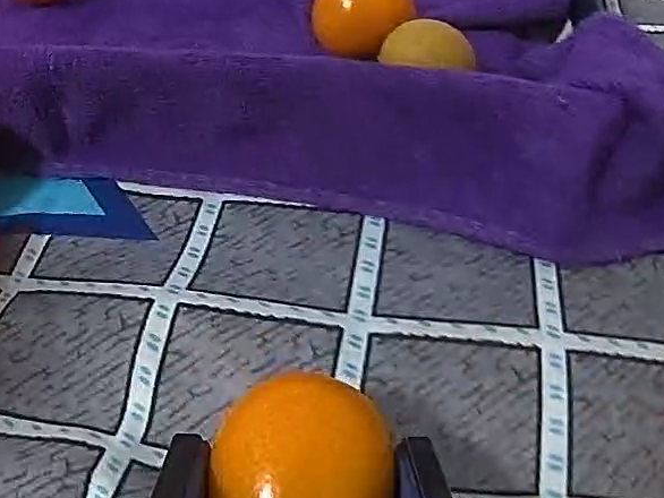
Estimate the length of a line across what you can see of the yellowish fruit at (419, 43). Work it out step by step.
Real span ≈ 2.5 cm
Edge pixels: (383, 42), (471, 45)
Span in pixels = √((471 − 383)² + (45 − 42)²) = 88 px
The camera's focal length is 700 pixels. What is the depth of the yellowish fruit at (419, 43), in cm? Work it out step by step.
Distance = focal length × real span ÷ span in pixels = 700 × 2.5 ÷ 88 = 19.9 cm
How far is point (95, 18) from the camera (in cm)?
24.6
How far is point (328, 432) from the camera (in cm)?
10.8
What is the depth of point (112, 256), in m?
0.17
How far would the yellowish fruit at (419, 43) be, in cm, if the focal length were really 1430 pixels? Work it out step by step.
Distance = focal length × real span ÷ span in pixels = 1430 × 2.5 ÷ 88 = 40.6 cm
